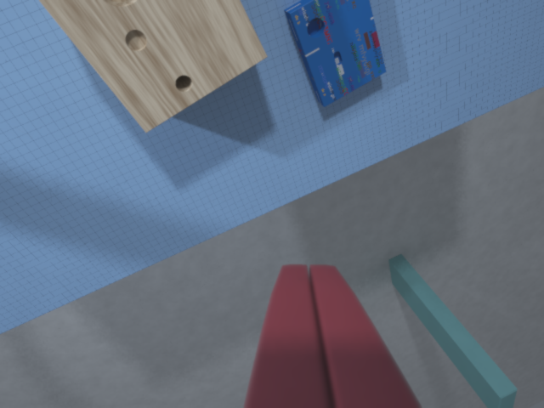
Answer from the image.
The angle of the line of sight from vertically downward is 40°.
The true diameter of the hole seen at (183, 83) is 0.6 in.
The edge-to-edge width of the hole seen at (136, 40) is 0.7 in.
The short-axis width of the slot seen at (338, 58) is 0.3 in.
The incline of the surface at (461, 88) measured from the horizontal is 0°.
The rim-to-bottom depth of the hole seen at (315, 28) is 0.4 in.
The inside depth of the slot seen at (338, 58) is 0.2 in.
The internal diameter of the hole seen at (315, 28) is 0.8 in.
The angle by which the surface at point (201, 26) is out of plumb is 90°.
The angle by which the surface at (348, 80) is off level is 0°.
